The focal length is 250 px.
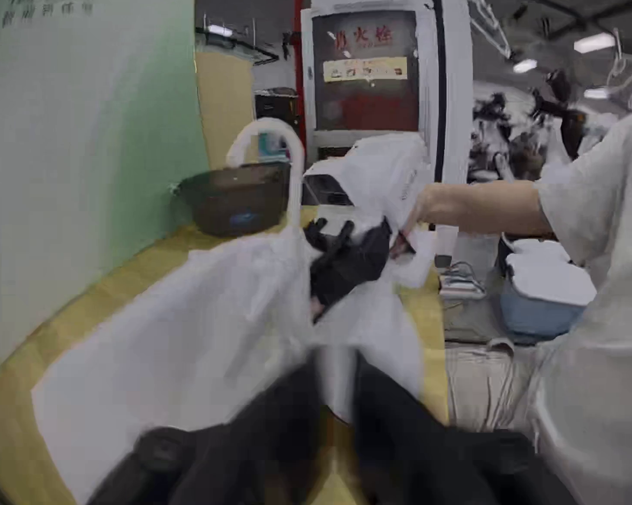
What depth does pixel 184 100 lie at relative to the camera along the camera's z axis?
650 mm

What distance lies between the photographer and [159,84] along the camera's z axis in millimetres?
545

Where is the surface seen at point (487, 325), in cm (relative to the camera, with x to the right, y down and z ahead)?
(95.5, 42.6, 112.7)

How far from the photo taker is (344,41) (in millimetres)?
980

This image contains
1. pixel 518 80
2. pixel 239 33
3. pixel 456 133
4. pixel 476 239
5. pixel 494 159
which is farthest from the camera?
pixel 239 33

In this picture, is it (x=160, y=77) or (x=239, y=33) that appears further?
(x=239, y=33)

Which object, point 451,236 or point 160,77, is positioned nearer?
point 160,77

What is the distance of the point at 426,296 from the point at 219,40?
23.637 feet

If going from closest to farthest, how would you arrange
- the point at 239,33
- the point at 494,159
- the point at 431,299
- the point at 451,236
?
the point at 431,299 → the point at 451,236 → the point at 494,159 → the point at 239,33

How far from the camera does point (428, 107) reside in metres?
1.030

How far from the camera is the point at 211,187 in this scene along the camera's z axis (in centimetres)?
80.9

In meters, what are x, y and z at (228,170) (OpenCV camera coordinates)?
(-0.331, -0.301, 0.848)

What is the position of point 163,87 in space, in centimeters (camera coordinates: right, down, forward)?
(-49.3, -50.7, 56.0)

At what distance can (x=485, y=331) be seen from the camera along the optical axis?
1093 mm

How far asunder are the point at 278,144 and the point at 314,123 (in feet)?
2.810

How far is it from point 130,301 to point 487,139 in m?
3.486

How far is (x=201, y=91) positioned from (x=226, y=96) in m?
0.161

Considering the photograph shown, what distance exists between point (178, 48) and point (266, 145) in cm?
134.5

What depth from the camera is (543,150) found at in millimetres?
2046

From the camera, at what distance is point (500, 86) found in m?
3.472

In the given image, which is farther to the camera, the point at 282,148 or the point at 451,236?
the point at 282,148

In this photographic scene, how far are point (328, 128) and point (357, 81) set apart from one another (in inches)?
12.49

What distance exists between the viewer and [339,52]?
1.021 metres
